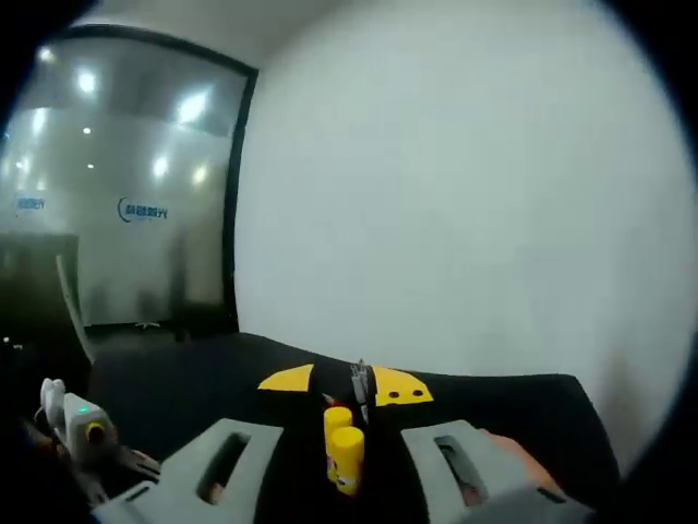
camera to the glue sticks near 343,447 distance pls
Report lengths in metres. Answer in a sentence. The camera sees the glue sticks near 343,447 at a depth of 0.150 metres.
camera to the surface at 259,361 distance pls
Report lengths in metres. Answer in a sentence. The camera sees the surface at 259,361 at a depth of 0.594 metres.
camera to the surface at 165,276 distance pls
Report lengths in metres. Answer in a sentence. The camera sees the surface at 165,276 at a depth of 0.732 metres.
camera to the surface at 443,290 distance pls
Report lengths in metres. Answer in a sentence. The camera sees the surface at 443,290 at a depth of 0.477 metres.
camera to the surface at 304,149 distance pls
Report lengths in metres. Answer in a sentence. The camera sees the surface at 304,149 at a depth of 0.723 metres.
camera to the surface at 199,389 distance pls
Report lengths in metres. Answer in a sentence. The camera sees the surface at 199,389 at a depth of 0.380 metres.
